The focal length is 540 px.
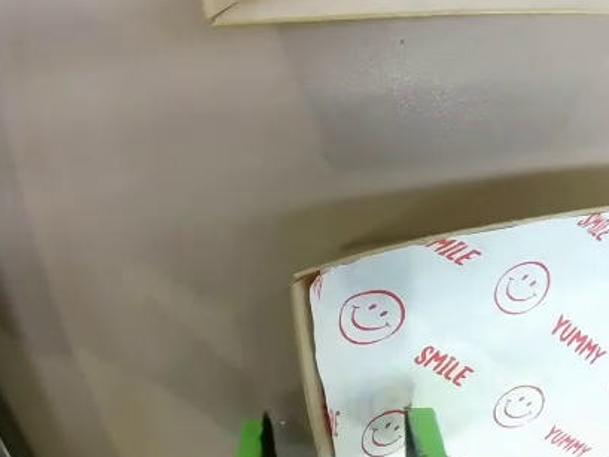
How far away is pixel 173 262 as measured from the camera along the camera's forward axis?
0.479 feet

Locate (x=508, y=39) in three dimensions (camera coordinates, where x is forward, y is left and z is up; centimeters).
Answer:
(13.1, -5.3, 5.1)

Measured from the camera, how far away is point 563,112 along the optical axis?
137mm

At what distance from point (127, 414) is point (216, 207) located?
75mm

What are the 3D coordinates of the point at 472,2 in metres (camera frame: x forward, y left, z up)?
(0.105, -0.035, 0.049)

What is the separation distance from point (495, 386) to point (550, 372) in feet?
0.066

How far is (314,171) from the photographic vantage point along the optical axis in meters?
0.140

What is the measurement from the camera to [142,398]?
15.9cm

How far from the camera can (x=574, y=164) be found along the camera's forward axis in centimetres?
14.2

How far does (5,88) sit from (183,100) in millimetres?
52

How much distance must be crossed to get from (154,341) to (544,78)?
13.4 centimetres

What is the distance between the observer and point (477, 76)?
134 millimetres

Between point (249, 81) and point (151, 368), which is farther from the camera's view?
point (151, 368)

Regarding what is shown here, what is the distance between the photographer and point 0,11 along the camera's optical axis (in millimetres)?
123

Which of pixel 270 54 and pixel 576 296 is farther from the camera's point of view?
pixel 576 296

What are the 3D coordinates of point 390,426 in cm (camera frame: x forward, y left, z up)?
(16.0, -2.7, -6.2)

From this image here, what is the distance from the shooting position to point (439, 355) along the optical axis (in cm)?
15.6

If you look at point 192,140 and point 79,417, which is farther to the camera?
point 79,417

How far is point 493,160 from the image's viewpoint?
0.463ft
